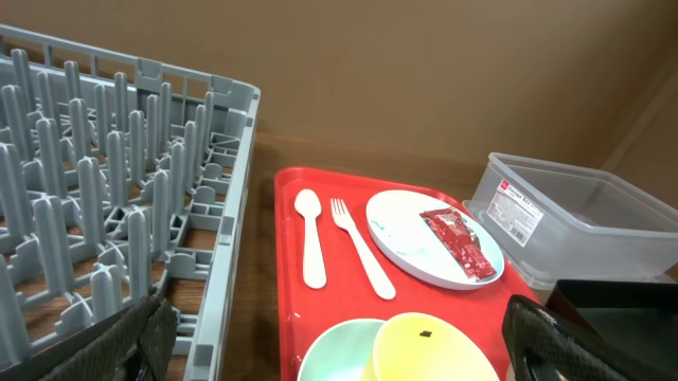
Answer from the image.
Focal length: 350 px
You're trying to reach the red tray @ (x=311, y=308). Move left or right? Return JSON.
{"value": "left"}
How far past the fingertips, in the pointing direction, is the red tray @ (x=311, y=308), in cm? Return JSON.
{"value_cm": 15.8}
